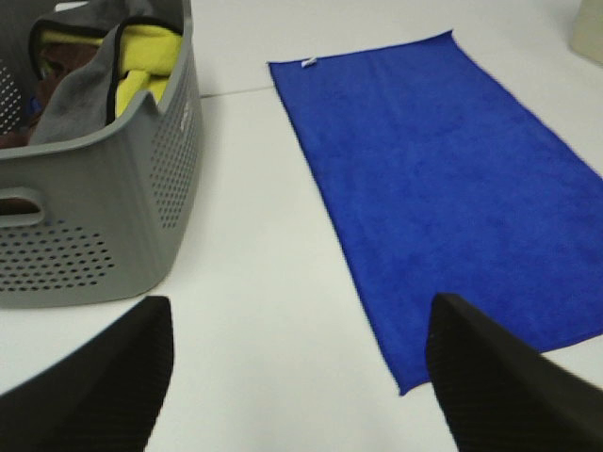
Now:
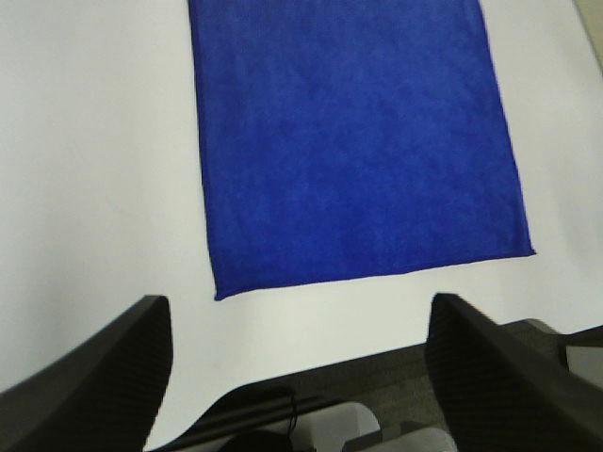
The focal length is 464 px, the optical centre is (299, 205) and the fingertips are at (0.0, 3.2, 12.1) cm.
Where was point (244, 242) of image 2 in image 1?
[409, 346]
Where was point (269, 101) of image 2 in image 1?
[396, 245]
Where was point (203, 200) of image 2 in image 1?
[369, 324]
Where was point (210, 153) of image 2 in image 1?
[364, 290]
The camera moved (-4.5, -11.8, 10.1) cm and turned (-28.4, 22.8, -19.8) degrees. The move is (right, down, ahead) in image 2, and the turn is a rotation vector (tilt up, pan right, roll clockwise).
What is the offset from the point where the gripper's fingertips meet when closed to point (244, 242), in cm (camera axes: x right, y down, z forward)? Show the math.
Match in image 1: (409, 346)
Lens distortion: small
Corrected for the turn = (409, 346) rotated by (28.4, -22.8, 19.8) degrees = (208, 108)
Disparity in y = 108 - 242 = -134 px
Pixels from centre = 108 - 205 = -97 px
Depth = (focal length * move down - pixels from centre * move ahead) / disparity = (464 * (-11.8) - (-97) * 10.1) / (-134) = (-5475.2 - (-979.7)) / (-134) = -4495.5 / (-134) = 33.5 cm
Right of the camera = (x - centre x) * depth / focal length = (244 - 299) * 33.5 / 464 = -4.0 cm
Down from the camera = (y - centre y) * depth / focal length = (242 - 205) * 33.5 / 464 = 2.7 cm
From the fingertips = (right, down, depth) - fingertips = (-4.0, 2.7, 33.5) - (0.0, 3.2, 12.1) = (-4.0, -0.5, 21.4) cm
Is that point where the fingertips would close? no
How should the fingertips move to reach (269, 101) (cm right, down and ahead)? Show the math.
Match in image 1: (396, 245)
Lens distortion: small
Corrected for the turn = (396, 245) rotated by (28.4, -22.8, 19.8) degrees = (231, 5)
Disparity in y = 5 - 101 = -96 px
Pixels from centre = 5 - 205 = -200 px
Depth = (focal length * move down - pixels from centre * move ahead) / disparity = (464 * (-11.8) - (-200) * 10.1) / (-96) = (-5475.2 - (-2020)) / (-96) = -3455.2 / (-96) = 36.0 cm
Right of the camera = (x - centre x) * depth / focal length = (269 - 299) * 36.0 / 464 = -2.3 cm
Down from the camera = (y - centre y) * depth / focal length = (101 - 205) * 36.0 / 464 = -8.1 cm
From the fingertips = (right, down, depth) - fingertips = (-2.3, -8.1, 36.0) - (0.0, 3.2, 12.1) = (-2.3, -11.3, 23.9) cm
Is that point where the fingertips would close? no
